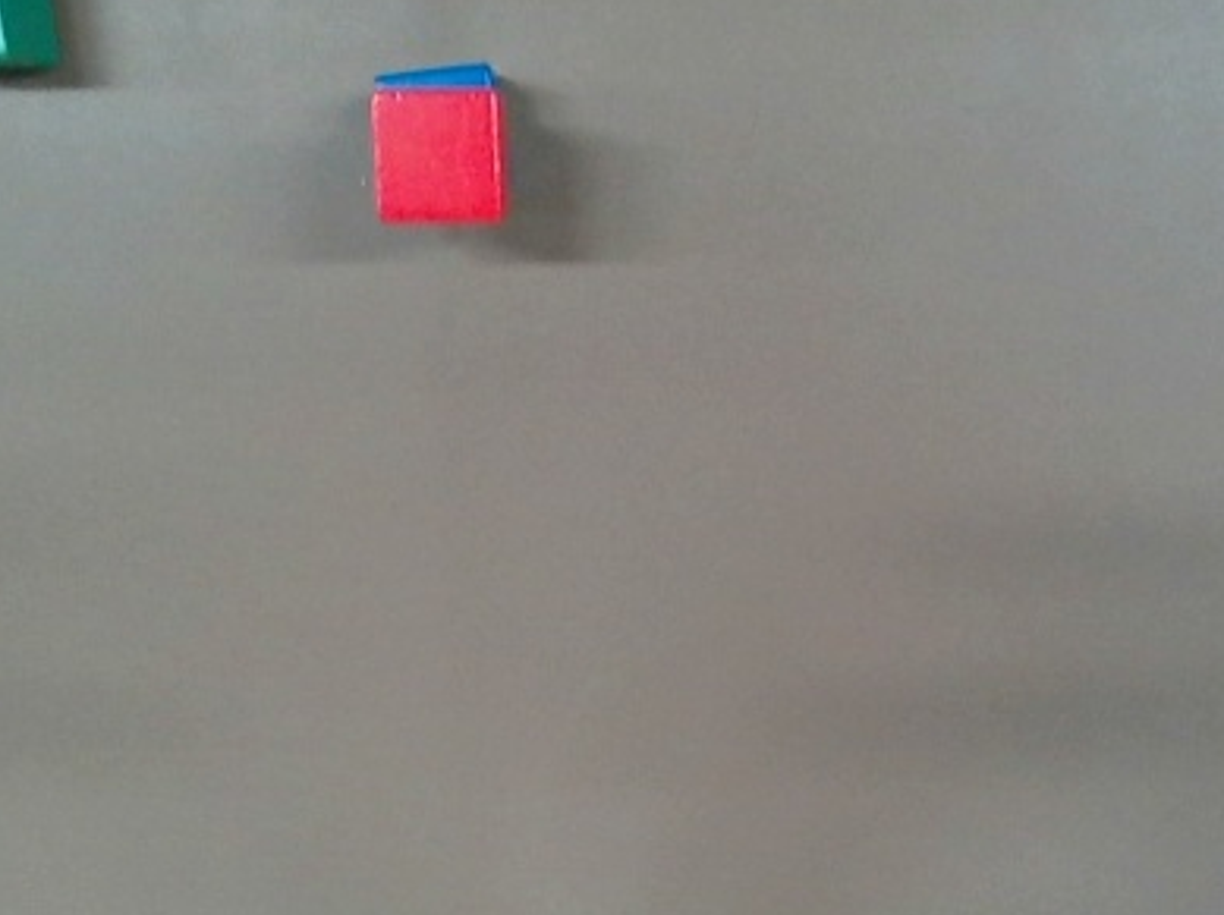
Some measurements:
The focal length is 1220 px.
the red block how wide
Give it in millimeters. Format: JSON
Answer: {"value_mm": 51}
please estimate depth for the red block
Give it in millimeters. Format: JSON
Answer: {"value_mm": 494}
